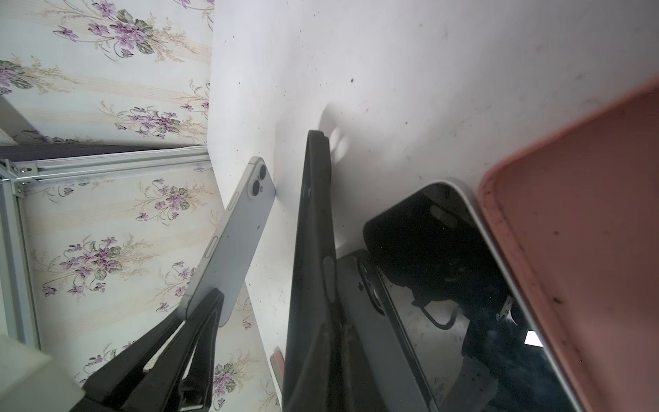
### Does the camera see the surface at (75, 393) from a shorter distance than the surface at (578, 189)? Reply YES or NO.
NO

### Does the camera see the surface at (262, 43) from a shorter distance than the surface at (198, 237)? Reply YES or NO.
YES

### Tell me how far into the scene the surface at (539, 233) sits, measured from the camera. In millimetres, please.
80 millimeters

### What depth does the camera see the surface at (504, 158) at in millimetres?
86 millimeters

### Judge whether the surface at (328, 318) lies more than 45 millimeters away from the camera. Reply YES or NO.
YES

